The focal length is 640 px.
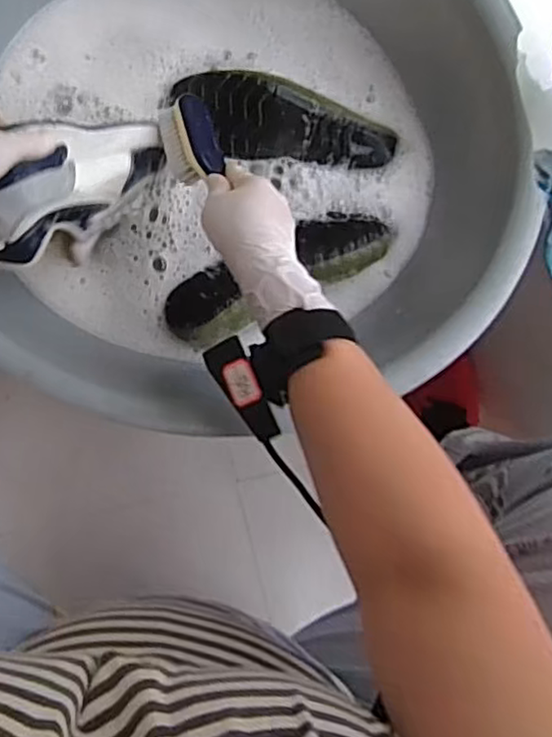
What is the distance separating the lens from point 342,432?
399 millimetres

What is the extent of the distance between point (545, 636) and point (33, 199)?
0.380 meters

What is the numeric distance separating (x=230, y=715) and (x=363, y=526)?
0.405ft

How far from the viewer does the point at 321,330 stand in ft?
1.375

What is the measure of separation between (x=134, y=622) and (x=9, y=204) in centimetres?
28.8

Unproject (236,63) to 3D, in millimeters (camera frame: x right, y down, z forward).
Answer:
(-39, -322, 624)

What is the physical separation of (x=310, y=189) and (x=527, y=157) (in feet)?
0.612

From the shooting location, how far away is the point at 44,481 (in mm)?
785

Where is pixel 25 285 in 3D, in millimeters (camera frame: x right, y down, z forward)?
(-241, -81, 582)

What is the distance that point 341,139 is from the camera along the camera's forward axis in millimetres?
628

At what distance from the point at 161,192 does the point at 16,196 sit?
0.657 ft

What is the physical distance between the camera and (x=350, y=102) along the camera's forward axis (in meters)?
0.644

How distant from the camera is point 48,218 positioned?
449 mm

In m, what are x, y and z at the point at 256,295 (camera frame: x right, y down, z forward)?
(-0.016, -0.054, 0.441)

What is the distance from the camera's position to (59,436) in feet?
2.569

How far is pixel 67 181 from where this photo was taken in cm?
45.4

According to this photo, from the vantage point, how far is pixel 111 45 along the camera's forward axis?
0.595 metres
